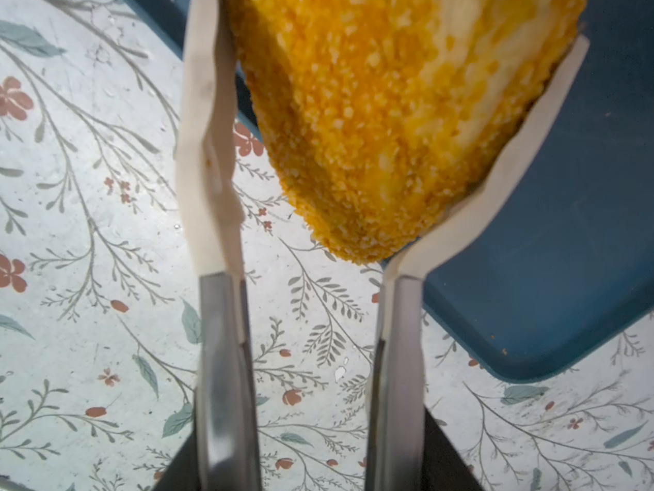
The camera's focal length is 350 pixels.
For alignment with the large loaf at (389, 75), the direction of travel is right.
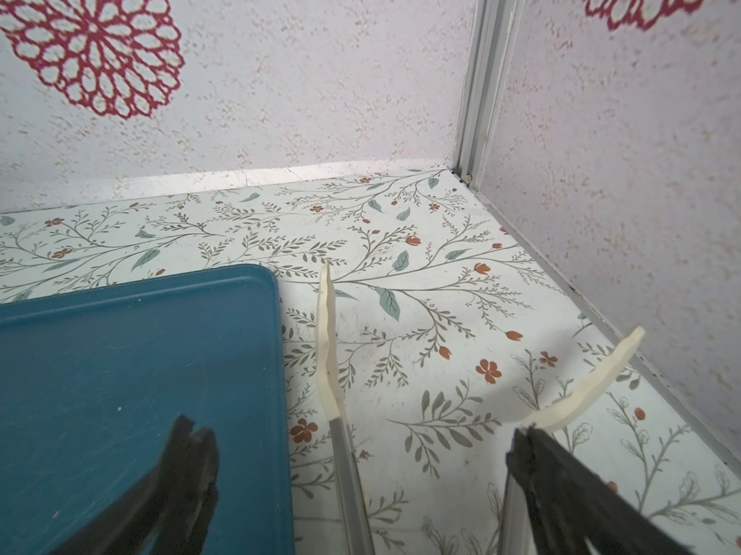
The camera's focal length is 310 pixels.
For alignment with the flat teal tray at (99, 384), the direction of travel is left.
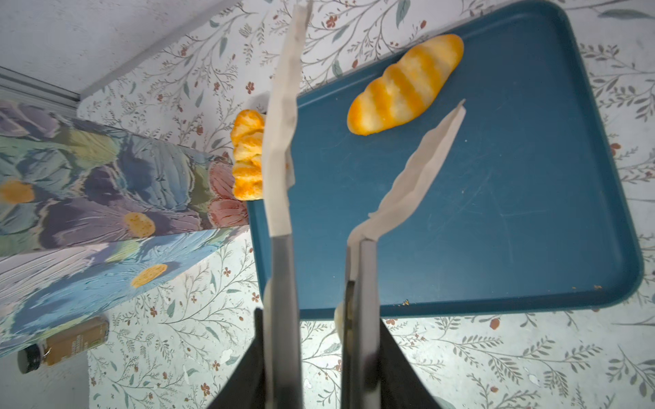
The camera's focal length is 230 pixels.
For alignment with the tray at (496, 212), the direction of travel is right.
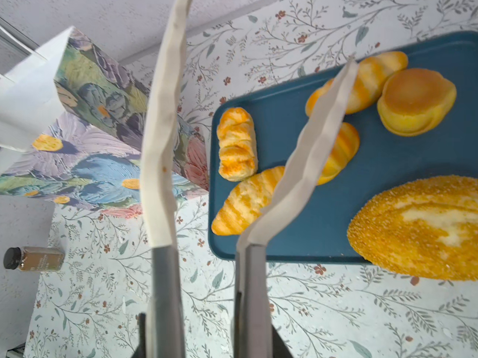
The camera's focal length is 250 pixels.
For alignment with the tray at (398, 160), the direction of travel is right.
